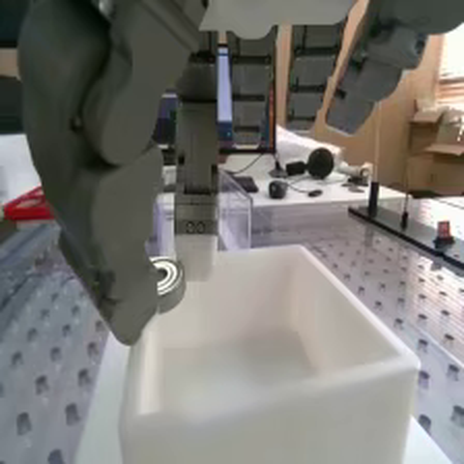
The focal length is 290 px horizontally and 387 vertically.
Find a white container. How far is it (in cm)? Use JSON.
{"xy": [270, 359], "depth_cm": 19.5}
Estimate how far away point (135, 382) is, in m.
0.110
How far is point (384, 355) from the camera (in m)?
0.123
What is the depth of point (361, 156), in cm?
305.9
